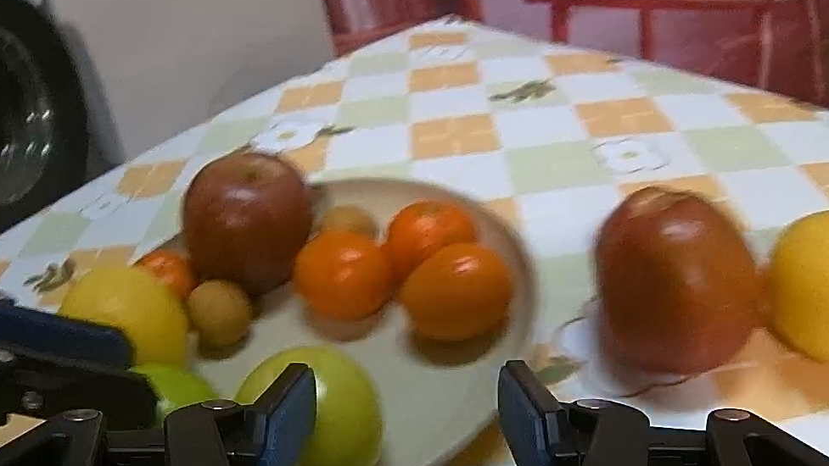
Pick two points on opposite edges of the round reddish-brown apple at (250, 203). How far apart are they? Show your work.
Real size ~ 6.0 cm
Edge pixels: (228, 280), (265, 154)
Apparent size = sqrt((265 - 228)**2 + (280 - 154)**2) = 131 px
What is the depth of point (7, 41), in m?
0.979
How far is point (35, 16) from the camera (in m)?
1.009
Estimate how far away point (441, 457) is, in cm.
17.3
